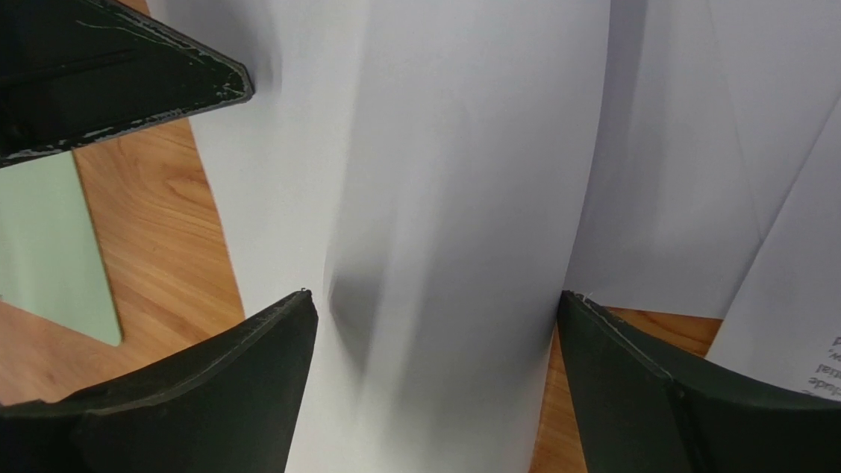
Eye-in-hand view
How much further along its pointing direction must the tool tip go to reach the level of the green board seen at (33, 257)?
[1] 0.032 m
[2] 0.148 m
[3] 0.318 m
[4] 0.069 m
2

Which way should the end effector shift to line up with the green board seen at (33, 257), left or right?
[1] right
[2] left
2

